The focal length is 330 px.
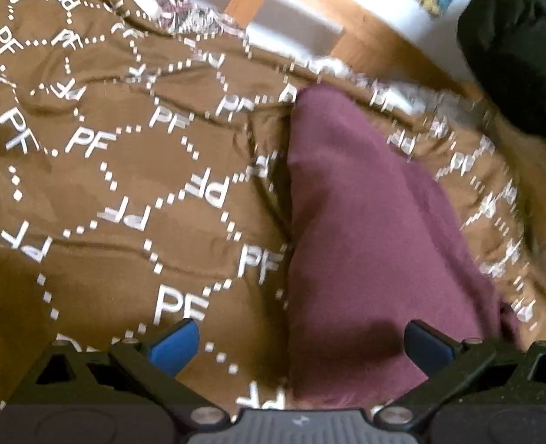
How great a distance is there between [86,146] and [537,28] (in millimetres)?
488

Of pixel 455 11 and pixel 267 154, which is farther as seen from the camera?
pixel 455 11

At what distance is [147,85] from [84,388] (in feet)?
0.857

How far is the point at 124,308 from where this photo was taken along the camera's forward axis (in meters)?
0.154

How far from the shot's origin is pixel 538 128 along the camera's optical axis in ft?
1.084

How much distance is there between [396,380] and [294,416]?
0.102 m

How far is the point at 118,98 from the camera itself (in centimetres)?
23.7

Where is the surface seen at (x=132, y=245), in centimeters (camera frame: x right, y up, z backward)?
(-8.4, -1.3, -17.9)

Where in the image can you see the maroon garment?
(368, 220)

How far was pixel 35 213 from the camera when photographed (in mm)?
145

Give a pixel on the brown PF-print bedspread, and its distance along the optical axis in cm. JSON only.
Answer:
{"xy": [95, 185], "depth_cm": 18.4}

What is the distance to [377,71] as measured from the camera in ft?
1.690

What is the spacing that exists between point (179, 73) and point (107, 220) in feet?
0.557

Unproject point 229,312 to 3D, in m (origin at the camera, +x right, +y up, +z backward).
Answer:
(-0.027, -0.054, -0.188)

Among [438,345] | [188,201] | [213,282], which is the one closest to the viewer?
[438,345]

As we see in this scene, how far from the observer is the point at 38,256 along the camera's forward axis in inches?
5.25

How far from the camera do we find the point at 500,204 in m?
0.364

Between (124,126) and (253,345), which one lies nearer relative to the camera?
(253,345)

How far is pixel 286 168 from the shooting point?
0.272 m
